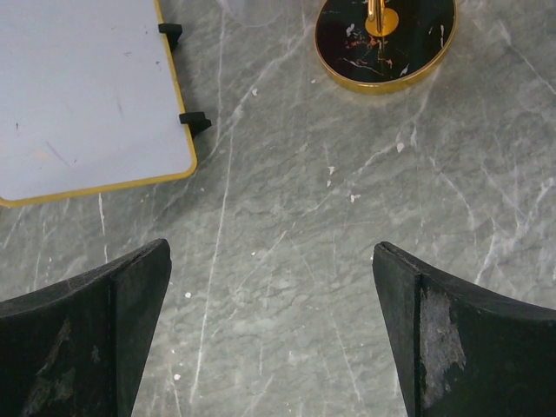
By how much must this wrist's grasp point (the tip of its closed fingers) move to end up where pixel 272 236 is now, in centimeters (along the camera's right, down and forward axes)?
(-1.1, 1.9, 24.5)

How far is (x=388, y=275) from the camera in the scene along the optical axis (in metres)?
0.13

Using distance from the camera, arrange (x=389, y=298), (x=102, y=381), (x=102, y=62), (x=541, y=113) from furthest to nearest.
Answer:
(x=102, y=62), (x=541, y=113), (x=389, y=298), (x=102, y=381)

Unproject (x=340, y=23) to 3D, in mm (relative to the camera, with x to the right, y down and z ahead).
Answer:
(65, -212, 395)

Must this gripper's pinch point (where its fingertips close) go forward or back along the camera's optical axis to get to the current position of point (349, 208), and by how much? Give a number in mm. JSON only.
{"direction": "forward", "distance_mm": 224}

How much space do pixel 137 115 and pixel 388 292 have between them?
1.277 feet

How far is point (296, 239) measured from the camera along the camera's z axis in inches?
15.16

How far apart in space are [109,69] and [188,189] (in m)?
0.18

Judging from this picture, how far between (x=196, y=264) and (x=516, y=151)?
0.37 meters

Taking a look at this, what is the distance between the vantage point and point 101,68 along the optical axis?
1.399 ft

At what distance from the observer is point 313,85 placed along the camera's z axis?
41.3cm

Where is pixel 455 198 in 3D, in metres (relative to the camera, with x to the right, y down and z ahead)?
(0.173, -0.008, 0.343)

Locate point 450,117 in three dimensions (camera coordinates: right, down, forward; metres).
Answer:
(0.175, -0.093, 0.358)

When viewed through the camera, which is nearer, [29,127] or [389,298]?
[389,298]

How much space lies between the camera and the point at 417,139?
36.5 centimetres

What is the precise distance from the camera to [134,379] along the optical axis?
0.374ft

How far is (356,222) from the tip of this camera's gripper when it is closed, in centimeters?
23.3

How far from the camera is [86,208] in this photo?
488 millimetres

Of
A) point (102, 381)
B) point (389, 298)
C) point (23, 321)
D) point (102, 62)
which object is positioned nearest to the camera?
point (23, 321)

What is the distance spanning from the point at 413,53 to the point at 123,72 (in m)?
0.35

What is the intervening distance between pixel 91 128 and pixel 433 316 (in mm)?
422

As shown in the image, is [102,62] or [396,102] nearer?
[396,102]

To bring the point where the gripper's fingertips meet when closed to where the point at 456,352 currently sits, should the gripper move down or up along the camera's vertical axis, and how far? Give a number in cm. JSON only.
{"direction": "down", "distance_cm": 1.7}

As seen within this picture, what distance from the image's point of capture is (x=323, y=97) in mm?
406

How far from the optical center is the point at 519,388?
6.2 cm

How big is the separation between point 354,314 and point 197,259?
19.6 cm

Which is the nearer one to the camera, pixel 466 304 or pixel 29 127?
pixel 466 304
